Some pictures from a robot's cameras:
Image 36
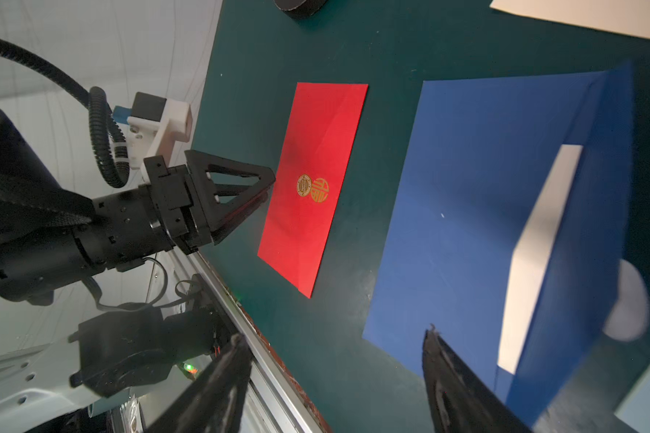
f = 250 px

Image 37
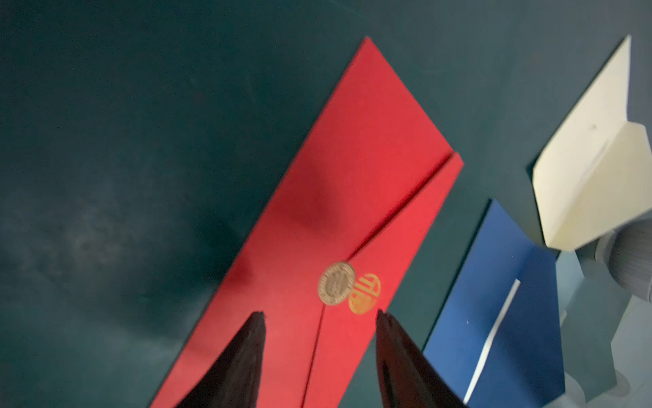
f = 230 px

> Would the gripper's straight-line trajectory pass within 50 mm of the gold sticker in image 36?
Yes.
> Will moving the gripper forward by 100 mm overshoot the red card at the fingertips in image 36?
No.
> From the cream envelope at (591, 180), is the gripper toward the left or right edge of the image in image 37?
Left.
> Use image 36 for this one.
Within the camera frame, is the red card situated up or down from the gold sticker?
Up.
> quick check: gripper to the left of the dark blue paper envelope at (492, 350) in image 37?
Yes.
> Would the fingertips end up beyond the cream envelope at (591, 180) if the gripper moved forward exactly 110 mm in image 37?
No.
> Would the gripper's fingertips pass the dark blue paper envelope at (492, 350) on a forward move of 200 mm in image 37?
Yes.
